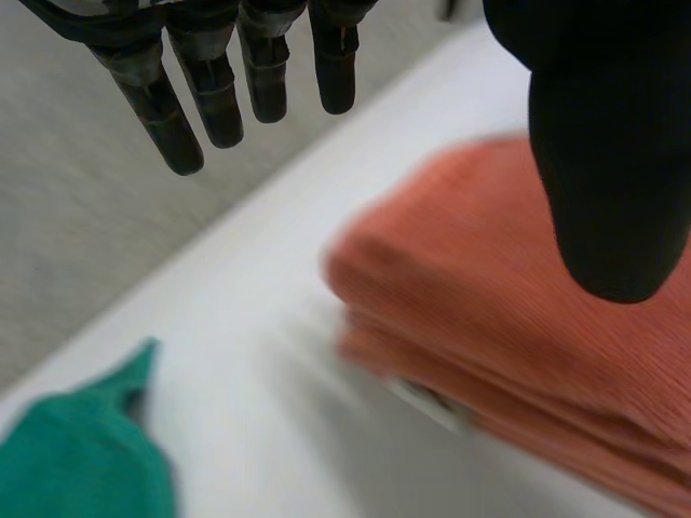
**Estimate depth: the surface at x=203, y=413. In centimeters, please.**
29.5 cm.

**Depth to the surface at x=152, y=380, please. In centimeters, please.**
Roughly 36.5 cm from the viewpoint.

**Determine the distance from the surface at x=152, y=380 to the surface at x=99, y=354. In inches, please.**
Just about 6.4 in.

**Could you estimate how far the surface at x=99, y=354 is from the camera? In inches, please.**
Its depth is about 18.9 in.

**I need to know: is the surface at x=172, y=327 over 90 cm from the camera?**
nope

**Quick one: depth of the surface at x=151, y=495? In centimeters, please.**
Close to 24.5 cm.

